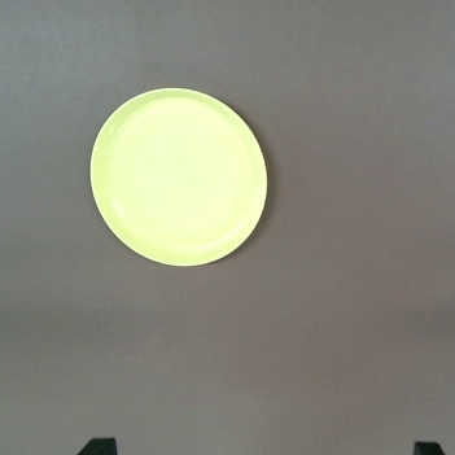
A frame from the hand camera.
the yellow plate width estimate (inches) ... 7.3
